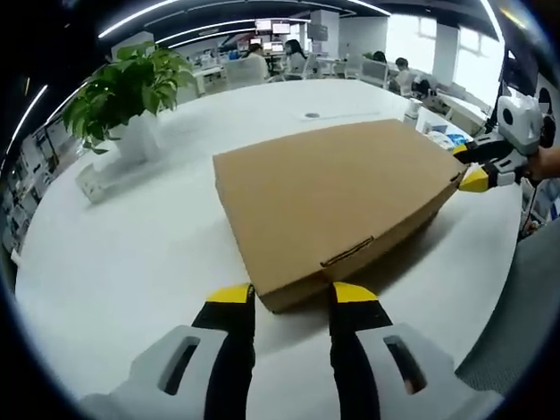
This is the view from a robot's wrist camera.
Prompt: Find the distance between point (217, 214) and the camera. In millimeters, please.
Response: Depth: 259 millimeters.

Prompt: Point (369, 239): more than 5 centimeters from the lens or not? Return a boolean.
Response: true

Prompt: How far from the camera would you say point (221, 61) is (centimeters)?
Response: Somewhere near 398.6 centimeters.

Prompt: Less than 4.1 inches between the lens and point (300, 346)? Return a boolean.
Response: false

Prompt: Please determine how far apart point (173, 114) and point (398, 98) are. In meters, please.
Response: Around 1.085 meters, point to point.

